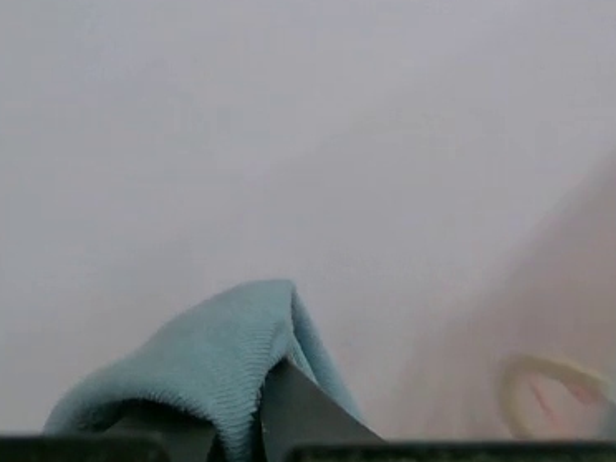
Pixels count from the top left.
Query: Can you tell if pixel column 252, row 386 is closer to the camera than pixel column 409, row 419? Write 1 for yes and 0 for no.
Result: 1
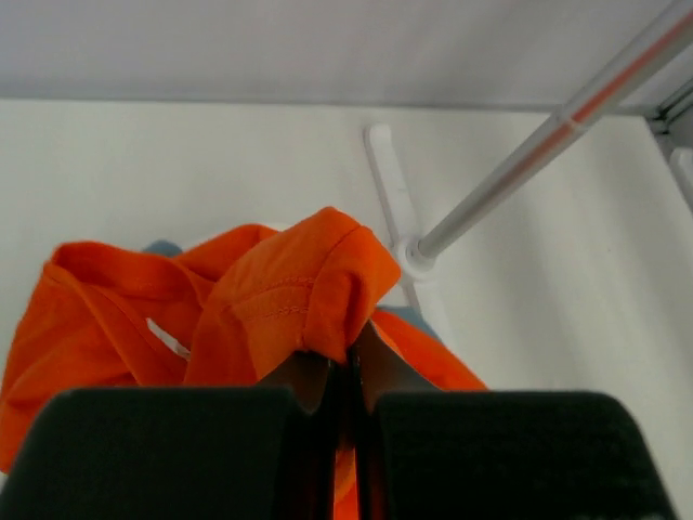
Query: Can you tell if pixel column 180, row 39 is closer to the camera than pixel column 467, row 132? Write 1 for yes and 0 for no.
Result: 1
